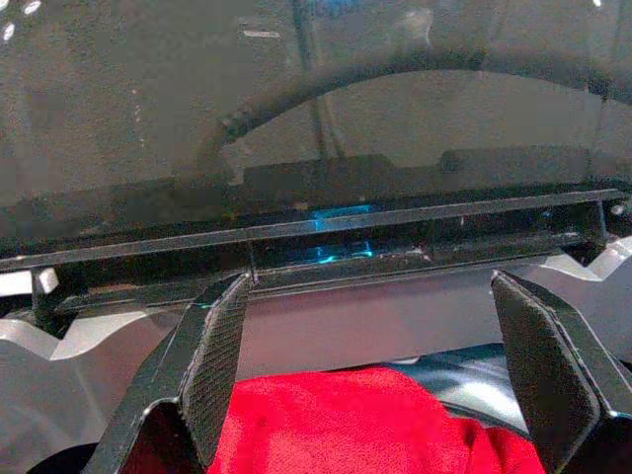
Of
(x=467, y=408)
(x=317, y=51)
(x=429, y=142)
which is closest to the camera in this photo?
(x=317, y=51)

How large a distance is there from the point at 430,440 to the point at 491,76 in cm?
18.7

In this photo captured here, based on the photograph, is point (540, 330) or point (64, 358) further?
point (64, 358)

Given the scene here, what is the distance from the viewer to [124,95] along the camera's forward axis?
179 millimetres

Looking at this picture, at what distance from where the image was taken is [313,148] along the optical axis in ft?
0.666

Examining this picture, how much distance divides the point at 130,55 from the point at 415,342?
217mm

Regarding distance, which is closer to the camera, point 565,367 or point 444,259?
point 565,367

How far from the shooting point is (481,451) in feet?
0.649

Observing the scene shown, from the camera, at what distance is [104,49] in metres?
0.169

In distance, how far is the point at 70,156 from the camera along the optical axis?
18.6 centimetres

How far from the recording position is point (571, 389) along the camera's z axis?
68 millimetres

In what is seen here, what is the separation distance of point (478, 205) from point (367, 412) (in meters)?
0.128

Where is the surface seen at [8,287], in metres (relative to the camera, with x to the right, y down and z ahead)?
(-0.150, 0.026, 0.193)

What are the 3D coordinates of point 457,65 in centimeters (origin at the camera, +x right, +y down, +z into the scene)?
(6.8, -8.2, 19.3)

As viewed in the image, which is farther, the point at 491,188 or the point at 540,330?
the point at 491,188

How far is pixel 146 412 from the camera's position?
0.062 meters

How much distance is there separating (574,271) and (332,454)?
0.163m

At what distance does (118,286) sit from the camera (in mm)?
210

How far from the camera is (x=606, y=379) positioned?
2.54 inches

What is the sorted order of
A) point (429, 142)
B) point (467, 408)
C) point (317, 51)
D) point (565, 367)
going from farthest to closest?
point (467, 408), point (429, 142), point (317, 51), point (565, 367)

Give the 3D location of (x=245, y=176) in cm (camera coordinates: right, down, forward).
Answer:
(-3.7, -3.0, 20.4)

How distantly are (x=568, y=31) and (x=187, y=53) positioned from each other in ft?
0.588

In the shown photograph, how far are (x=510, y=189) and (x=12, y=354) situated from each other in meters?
0.264
